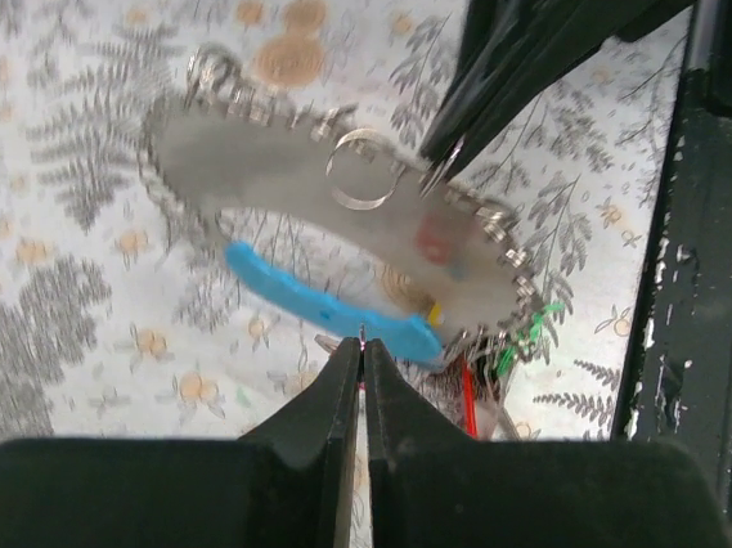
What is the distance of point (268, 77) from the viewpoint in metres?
0.32

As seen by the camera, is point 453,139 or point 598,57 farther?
point 598,57

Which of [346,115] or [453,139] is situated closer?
[453,139]

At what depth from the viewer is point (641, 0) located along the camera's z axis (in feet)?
0.38

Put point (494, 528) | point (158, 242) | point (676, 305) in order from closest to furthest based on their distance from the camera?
point (494, 528), point (676, 305), point (158, 242)

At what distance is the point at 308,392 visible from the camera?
0.328 ft

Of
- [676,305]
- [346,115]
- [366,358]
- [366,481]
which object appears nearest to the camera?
[366,358]

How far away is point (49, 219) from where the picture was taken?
29.0 centimetres

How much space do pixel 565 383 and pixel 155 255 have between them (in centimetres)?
22.4

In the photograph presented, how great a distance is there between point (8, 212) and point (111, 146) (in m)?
0.07

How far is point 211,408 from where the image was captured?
0.792 feet

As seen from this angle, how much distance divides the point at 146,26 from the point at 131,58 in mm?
29

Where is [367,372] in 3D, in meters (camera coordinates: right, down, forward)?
(0.000, 0.023, 0.116)

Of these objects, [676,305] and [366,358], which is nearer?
[366,358]

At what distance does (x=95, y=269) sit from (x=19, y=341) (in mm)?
52

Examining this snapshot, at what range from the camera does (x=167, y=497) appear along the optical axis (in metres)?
0.03

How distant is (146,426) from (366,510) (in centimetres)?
11.3

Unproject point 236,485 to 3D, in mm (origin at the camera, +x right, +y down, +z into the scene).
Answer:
(-8, 14, 32)

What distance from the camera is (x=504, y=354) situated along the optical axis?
0.24 meters

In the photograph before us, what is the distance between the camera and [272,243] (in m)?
0.27

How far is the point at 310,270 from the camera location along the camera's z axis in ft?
0.87

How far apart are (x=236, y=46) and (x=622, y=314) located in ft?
0.94

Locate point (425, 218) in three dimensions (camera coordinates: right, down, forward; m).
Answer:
(0.019, -0.018, 0.162)
